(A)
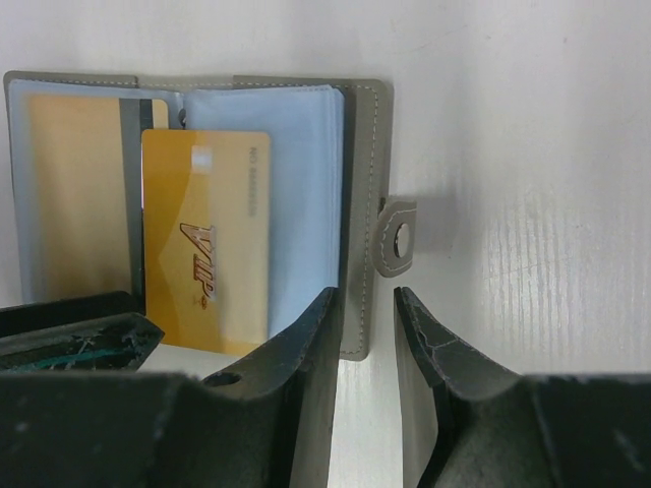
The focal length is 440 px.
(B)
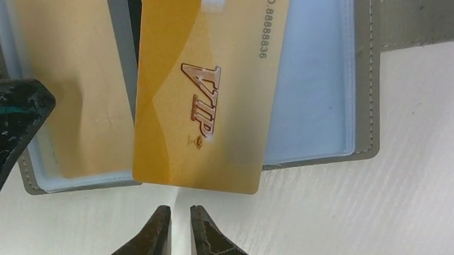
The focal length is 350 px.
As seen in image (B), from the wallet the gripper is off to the right.
